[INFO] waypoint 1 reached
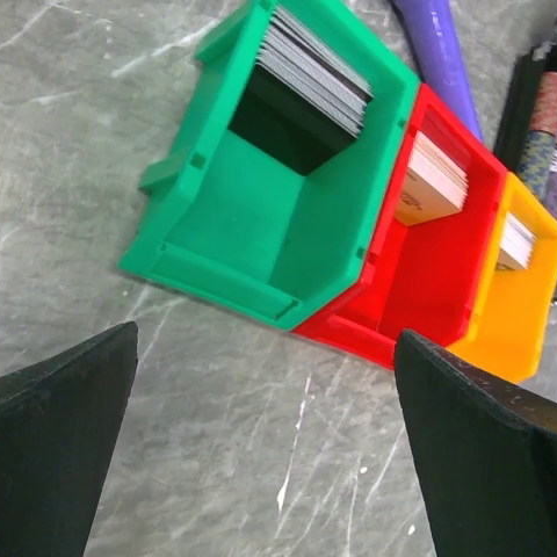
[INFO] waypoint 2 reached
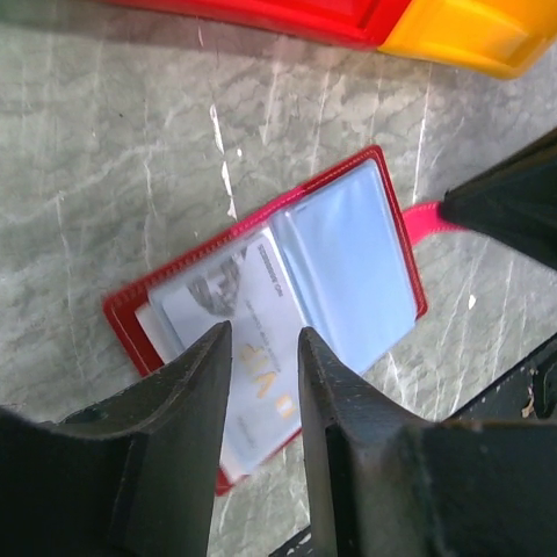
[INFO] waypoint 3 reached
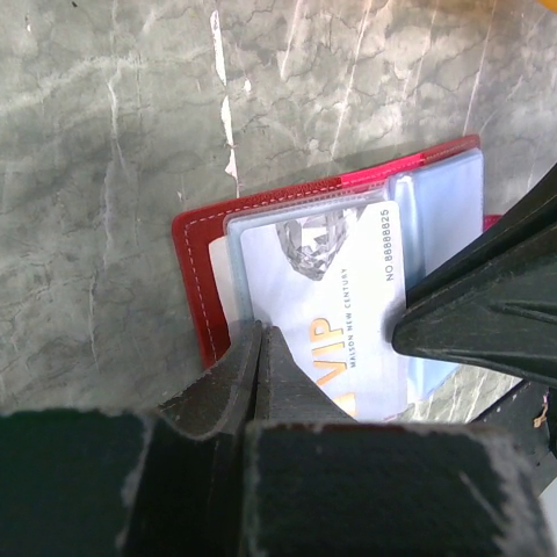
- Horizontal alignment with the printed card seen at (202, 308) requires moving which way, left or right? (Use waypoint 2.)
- left
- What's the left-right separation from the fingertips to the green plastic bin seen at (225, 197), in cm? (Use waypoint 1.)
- 3 cm left
